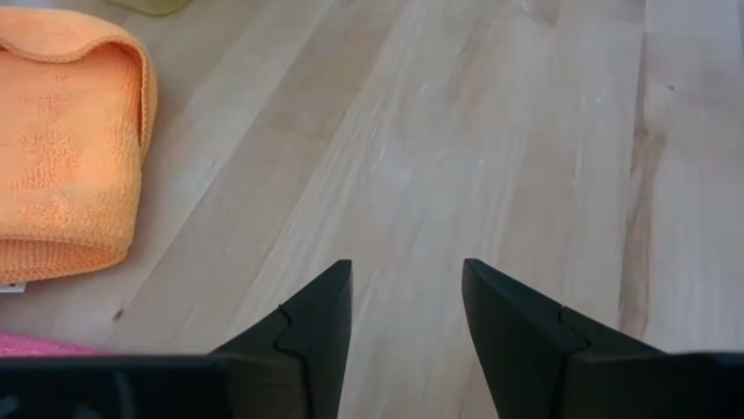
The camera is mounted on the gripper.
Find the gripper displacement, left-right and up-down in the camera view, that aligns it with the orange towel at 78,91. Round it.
left: 16 cm, up: 5 cm
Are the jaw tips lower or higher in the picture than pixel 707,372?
higher
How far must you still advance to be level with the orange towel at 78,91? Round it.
~10 cm
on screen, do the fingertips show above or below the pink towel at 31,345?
above
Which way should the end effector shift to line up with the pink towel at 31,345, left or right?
left
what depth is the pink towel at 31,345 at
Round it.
~15 cm
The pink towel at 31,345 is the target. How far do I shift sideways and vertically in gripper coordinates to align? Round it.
left: 15 cm, down: 5 cm
